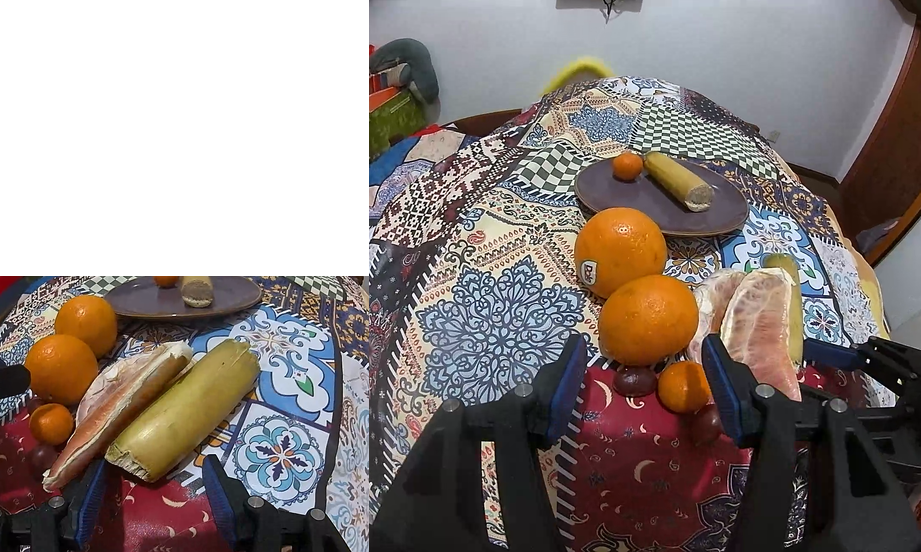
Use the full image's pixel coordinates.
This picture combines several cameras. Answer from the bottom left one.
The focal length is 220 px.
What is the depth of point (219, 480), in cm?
9.3
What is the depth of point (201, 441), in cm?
12.1
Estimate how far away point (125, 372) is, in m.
0.161
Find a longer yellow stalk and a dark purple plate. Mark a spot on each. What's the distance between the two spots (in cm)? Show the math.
Longer yellow stalk: at (185, 413), depth ≈ 11.4 cm
Dark purple plate: at (146, 300), depth ≈ 25.4 cm
Gap across the image ≈ 14.0 cm
Depth gap = 25.4 − 11.4 = 14.0 cm
Total distance = √(gap across the image² + depth gap²) = √(14.0² + 14.0²) = 19.8 cm
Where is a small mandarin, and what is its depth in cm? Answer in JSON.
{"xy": [51, 424], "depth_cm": 13.8}
